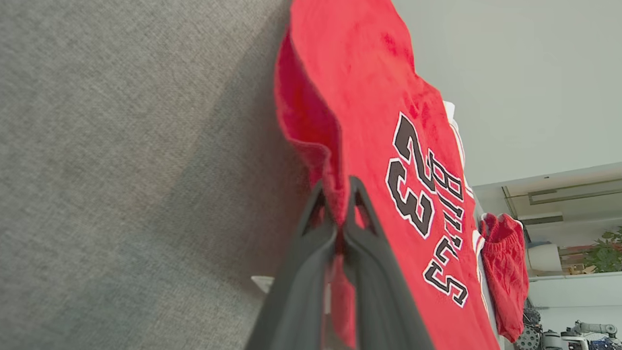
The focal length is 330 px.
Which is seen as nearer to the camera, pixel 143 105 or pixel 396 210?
pixel 143 105

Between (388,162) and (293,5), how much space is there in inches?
5.13

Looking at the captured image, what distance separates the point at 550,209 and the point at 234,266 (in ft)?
12.52

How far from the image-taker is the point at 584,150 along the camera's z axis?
78.4 centimetres

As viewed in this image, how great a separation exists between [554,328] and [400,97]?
129.79 inches

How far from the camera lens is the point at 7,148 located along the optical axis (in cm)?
9.3

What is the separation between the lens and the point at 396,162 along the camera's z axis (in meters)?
0.26

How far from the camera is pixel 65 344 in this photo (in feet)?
0.34

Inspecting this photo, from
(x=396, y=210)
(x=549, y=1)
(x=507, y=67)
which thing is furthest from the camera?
(x=507, y=67)

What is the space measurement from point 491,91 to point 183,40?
2.550 ft

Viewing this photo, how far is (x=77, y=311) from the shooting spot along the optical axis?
0.10 metres

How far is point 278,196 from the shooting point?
0.537ft

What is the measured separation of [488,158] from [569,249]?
3.22 metres

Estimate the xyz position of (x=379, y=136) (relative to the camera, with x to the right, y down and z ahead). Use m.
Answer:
(0.053, -0.029, 0.248)

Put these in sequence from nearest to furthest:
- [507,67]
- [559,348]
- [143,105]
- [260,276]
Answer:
1. [143,105]
2. [260,276]
3. [507,67]
4. [559,348]

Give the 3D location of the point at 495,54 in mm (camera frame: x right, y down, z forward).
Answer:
(394, -258, 672)

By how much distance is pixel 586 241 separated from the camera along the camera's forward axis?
121.68 inches

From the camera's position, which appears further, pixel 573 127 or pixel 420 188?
pixel 573 127

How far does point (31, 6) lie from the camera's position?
0.10 meters

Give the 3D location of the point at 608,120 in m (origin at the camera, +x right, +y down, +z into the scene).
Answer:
(0.697, -0.127, 0.714)

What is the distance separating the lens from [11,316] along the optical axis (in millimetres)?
93

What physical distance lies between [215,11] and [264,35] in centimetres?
2.8
